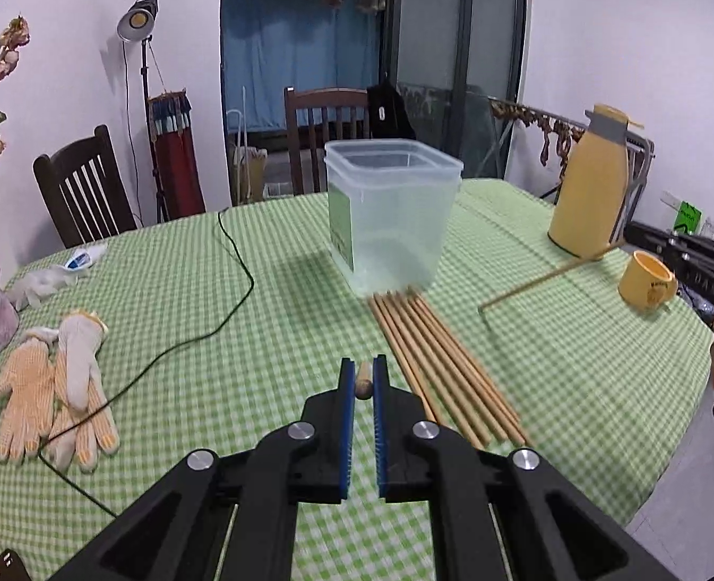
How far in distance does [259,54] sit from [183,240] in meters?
2.79

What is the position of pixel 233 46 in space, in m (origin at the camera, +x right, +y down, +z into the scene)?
(-1.125, -2.194, 2.184)

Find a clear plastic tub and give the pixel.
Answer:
[392,210]

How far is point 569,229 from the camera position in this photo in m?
0.54

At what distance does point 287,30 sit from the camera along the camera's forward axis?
2.24 meters

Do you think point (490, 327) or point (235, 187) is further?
point (235, 187)

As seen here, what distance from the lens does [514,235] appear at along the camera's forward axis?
592 mm

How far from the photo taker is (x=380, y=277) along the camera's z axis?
41.9 centimetres

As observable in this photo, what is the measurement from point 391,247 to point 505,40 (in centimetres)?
275.7

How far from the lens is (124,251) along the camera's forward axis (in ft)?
1.67

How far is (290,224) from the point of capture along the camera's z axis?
1.941 ft

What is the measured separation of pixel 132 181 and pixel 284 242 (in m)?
1.42

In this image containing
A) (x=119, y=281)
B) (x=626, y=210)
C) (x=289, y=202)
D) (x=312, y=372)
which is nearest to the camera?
(x=312, y=372)

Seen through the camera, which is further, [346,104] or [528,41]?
[528,41]

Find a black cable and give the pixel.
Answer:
[206, 336]

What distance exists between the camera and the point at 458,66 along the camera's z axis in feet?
6.32

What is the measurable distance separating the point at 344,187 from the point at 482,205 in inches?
18.62

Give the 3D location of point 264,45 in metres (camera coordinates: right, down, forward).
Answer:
(-0.860, -2.226, 2.279)

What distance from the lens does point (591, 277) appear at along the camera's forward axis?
49.0cm
